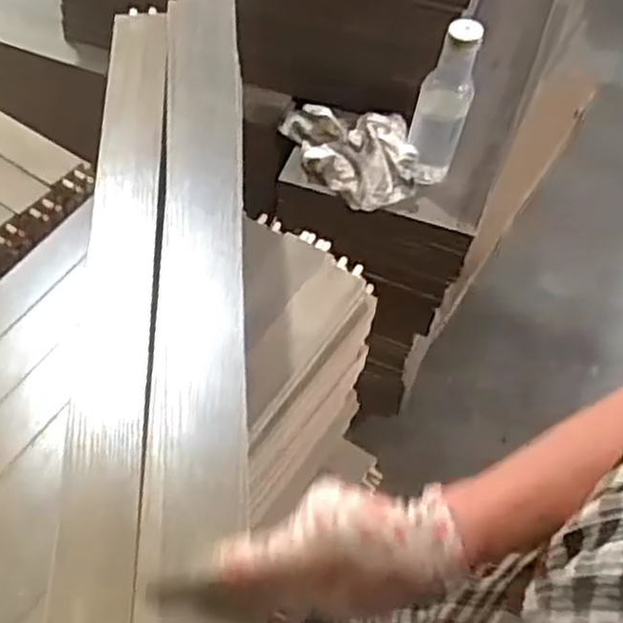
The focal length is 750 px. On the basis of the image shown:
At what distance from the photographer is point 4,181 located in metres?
0.885

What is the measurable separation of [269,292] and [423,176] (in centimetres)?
32.2

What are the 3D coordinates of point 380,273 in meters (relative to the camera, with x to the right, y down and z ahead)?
(0.087, -0.046, 1.083)

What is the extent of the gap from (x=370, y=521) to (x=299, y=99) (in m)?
0.821

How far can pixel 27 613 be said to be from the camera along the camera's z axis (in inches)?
23.55

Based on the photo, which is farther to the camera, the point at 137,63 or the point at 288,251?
the point at 288,251

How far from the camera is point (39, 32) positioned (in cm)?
119.9

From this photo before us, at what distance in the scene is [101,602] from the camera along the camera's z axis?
1.481ft

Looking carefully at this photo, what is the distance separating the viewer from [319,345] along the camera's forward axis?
795 mm

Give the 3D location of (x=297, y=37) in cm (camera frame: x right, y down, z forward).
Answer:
(-2.7, -34.3, 102.7)

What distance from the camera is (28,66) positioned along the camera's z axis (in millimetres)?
1191

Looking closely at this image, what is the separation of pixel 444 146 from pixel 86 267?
49.6 centimetres

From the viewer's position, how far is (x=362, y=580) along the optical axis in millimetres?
399

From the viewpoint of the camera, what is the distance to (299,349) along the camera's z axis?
30.67 inches

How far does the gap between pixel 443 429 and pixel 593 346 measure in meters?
0.455

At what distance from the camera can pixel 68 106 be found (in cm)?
119.7

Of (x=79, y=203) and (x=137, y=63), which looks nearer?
(x=137, y=63)

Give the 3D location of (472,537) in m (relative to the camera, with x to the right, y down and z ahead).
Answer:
(0.086, 0.126, 0.419)

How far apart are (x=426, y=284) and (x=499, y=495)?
0.683 meters

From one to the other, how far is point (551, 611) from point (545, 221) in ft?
5.031
